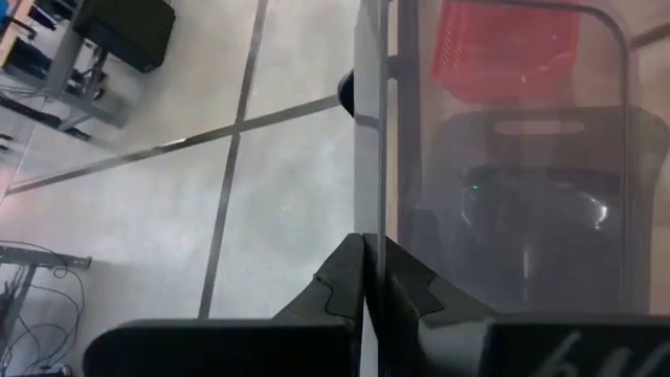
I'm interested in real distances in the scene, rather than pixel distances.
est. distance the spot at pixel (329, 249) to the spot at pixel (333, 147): 47 cm
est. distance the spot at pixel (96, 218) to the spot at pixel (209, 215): 129 cm
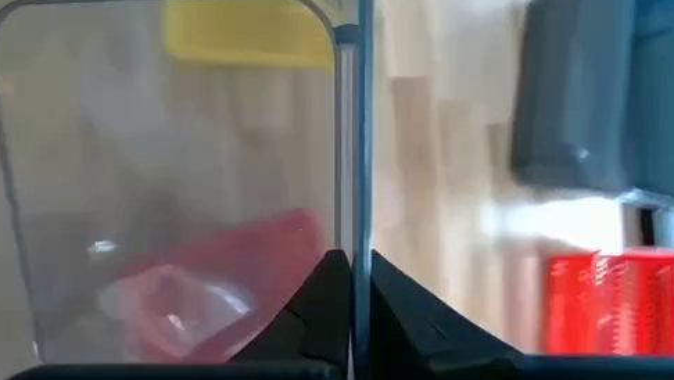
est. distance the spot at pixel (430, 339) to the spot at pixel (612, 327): 46 cm
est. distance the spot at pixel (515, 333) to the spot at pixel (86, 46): 42 cm
